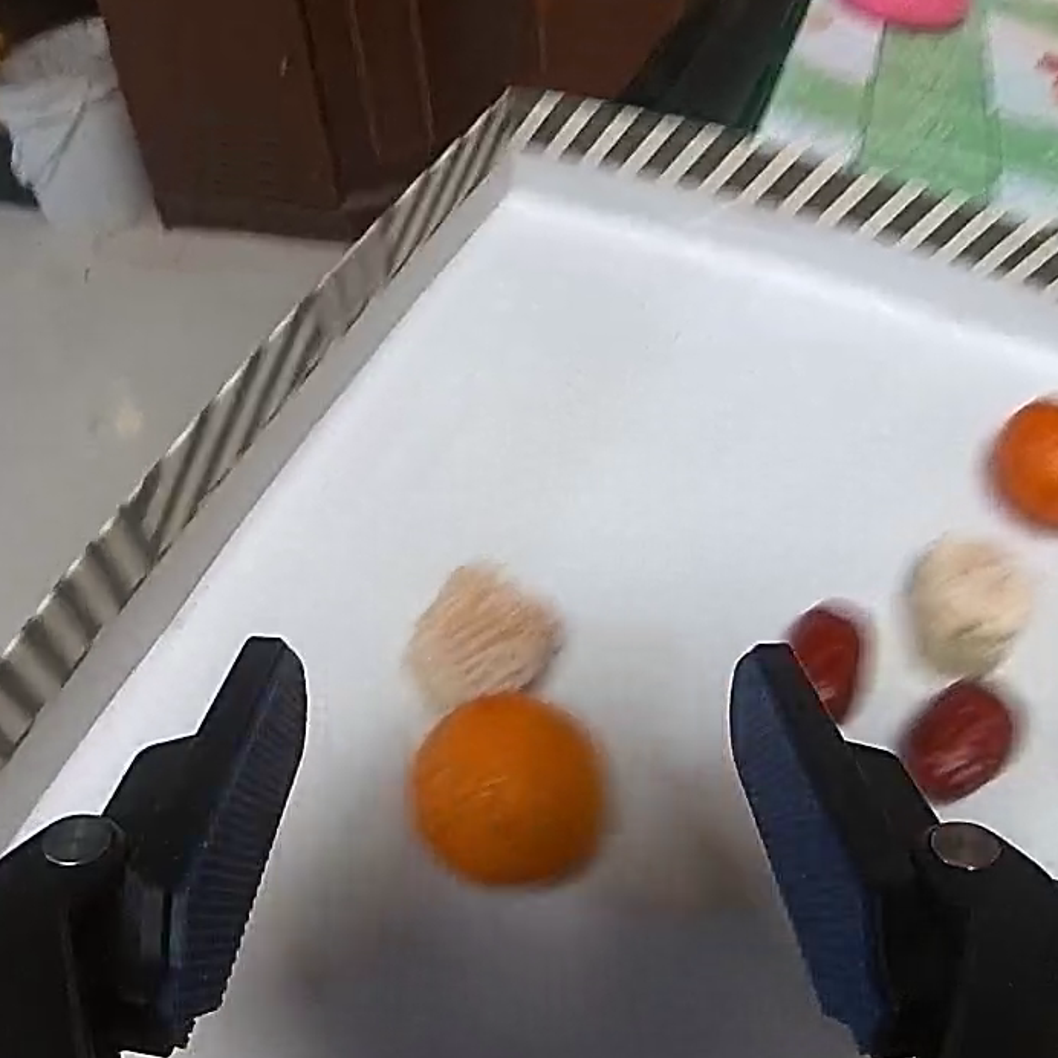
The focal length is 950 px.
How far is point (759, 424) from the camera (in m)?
0.234
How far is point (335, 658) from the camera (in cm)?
19.1
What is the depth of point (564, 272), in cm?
27.5
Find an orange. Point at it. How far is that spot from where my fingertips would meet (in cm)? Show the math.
Where the fingertips would meet: pixel (513, 686), depth ~ 13.1 cm
Orange: pixel (505, 789), depth ~ 14.2 cm
Forward = object depth - fingertip depth = 14.2 - 13.1 = 1.1 cm
Right of the fingertips ~ -0.1 cm
Down from the fingertips ~ 2.0 cm
Straight-line distance = sqrt(forward**2 + right**2 + down**2) = sqrt(1.1**2 + (-0.1)**2 + 2.0**2) = 2.3 cm
